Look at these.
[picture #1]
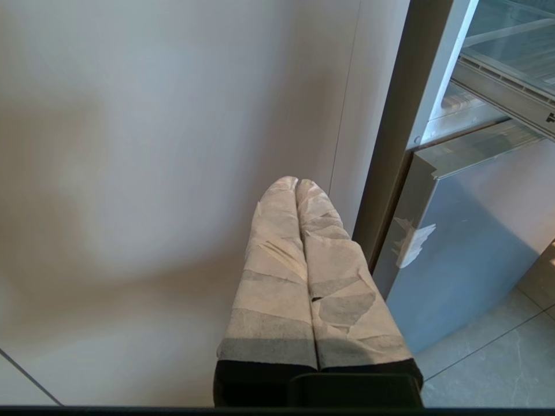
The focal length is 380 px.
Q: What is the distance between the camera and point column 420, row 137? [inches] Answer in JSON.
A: {"result_in": 21.1}
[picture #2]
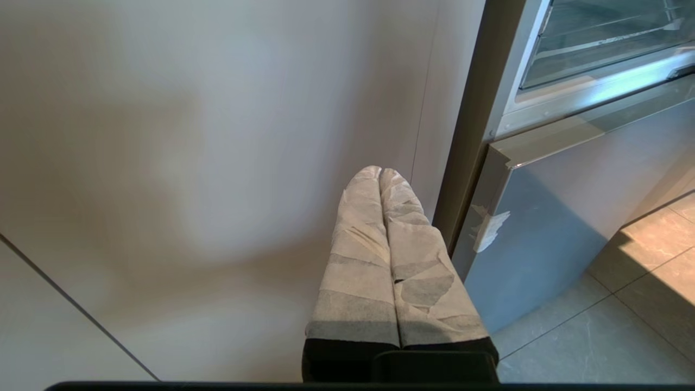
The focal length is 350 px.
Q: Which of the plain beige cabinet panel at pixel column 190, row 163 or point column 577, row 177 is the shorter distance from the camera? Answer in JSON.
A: {"result": "plain beige cabinet panel at pixel column 190, row 163"}
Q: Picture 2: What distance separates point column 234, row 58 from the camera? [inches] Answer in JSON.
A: {"result_in": 12.2}
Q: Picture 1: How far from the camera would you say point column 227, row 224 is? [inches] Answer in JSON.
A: {"result_in": 19.0}
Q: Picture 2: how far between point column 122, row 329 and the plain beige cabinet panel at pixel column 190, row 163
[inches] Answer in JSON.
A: {"result_in": 10.3}
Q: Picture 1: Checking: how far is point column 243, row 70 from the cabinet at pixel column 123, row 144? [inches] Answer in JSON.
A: {"result_in": 5.2}
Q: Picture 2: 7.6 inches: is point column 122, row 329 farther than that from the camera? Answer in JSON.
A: {"result": true}
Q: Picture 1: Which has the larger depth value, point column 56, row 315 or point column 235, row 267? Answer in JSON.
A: {"result": "point column 235, row 267"}
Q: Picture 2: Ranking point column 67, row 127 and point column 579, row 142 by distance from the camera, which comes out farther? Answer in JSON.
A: {"result": "point column 579, row 142"}
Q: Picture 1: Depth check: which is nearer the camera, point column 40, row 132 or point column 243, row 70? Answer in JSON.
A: {"result": "point column 40, row 132"}
